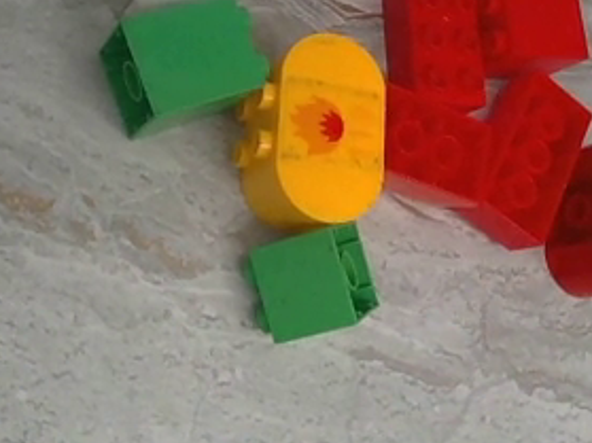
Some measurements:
Question: Name the side of the yellow lego at 312,149 where the green brick at 181,64 isn't, right or left.
Answer: right

Question: Starting above the green brick at 181,64, does the gripper need to move right in the image to reach the larger red lego at 540,121?
Answer: yes

Question: Measuring horizontal pixel position from the image's left edge, is the larger red lego at 540,121 farther from that edge than the yellow lego at 312,149?
Answer: yes

